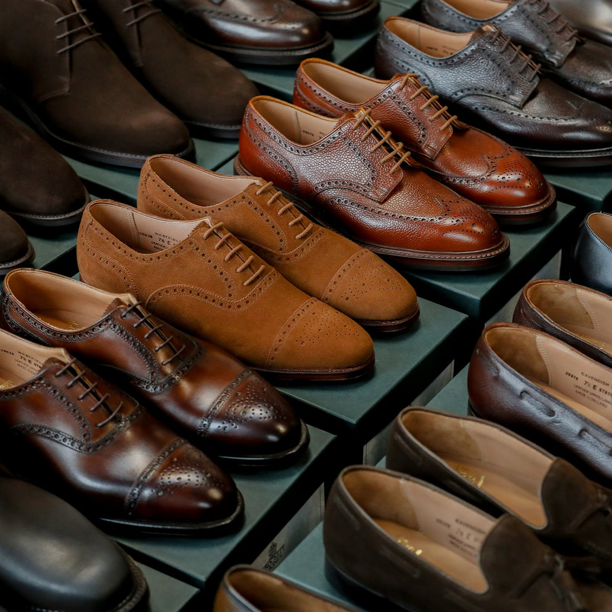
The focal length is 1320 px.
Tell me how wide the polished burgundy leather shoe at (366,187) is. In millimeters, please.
approximately 93 mm

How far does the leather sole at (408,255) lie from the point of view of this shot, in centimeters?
approximately 117.2 cm

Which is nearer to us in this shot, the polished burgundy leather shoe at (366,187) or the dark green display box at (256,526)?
the dark green display box

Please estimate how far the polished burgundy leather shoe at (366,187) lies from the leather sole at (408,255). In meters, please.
approximately 0.071 m

